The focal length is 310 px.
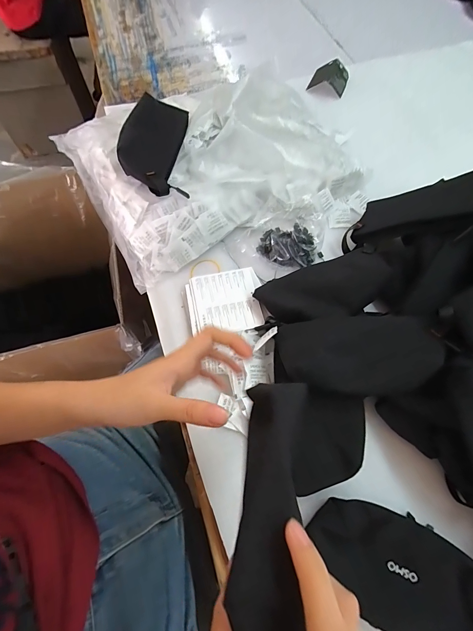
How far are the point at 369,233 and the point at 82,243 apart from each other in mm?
834

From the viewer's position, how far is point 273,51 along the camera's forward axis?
0.84m

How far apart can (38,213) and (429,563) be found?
1.05 metres

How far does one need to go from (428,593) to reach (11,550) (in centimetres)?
37.2

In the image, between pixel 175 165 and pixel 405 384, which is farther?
pixel 175 165

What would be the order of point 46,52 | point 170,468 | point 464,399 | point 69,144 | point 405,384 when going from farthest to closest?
point 46,52
point 69,144
point 170,468
point 405,384
point 464,399

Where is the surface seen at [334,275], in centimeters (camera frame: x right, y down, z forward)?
(14.6, -6.0, 46.3)

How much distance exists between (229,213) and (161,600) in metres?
0.51

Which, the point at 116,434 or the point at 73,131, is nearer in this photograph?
the point at 116,434

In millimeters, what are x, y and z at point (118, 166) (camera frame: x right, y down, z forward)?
(-204, -258, 541)

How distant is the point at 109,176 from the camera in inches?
20.04

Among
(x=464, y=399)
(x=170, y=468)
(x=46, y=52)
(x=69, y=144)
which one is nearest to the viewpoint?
(x=464, y=399)

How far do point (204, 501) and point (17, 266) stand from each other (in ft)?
3.28

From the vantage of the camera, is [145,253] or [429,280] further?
[145,253]

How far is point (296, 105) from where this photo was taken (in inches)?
25.34

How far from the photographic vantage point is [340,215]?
55.0cm

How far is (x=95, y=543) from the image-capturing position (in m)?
0.27

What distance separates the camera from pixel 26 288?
110.2 centimetres

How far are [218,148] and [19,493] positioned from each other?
522mm

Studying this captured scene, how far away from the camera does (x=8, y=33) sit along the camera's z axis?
4.710 feet

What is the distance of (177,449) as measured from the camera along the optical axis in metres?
0.46

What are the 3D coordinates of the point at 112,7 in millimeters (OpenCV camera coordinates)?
(-384, -954, 969)

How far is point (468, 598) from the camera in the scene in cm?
29.0
